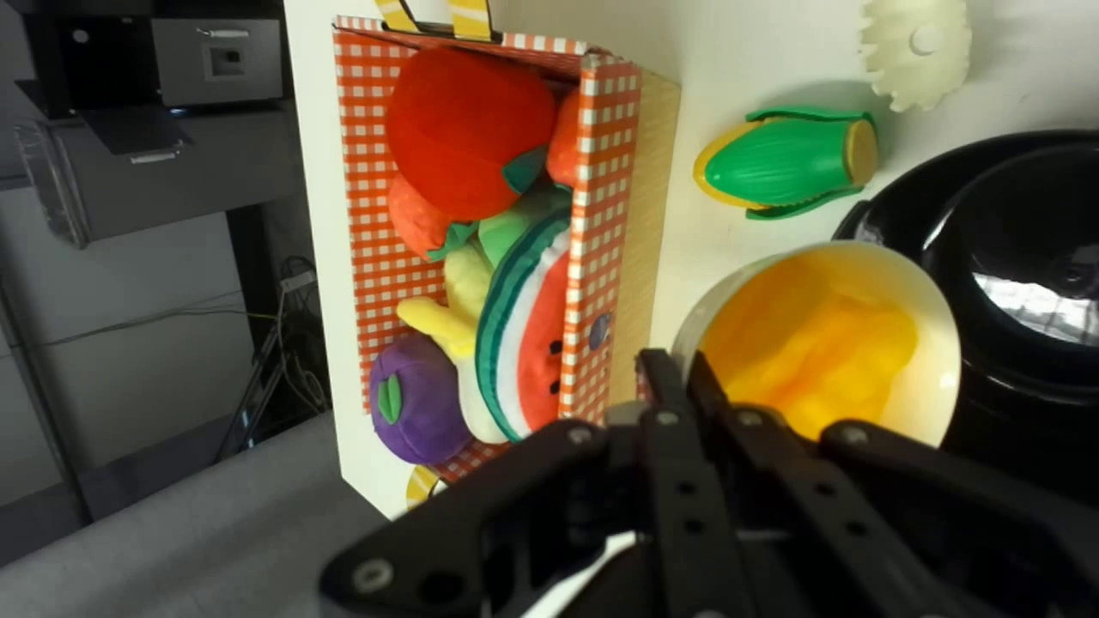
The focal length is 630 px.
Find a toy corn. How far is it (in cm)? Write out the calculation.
Pixel: (781, 162)
Endpoints: (695, 163), (877, 163)
Span in pixels = 877 - 695 = 182 px
True span ≈ 7.6 cm
Distance = focal length × true span / span in pixels = 630 × 7.6 / 182 = 26.3 cm
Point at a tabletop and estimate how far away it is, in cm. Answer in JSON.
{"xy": [755, 60], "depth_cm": 29.0}
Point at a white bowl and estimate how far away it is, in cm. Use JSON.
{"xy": [935, 377], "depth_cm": 18.6}
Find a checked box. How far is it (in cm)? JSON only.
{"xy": [604, 224], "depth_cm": 28.5}
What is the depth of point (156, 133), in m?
1.698
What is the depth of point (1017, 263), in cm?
24.2
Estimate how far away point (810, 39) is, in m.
0.271
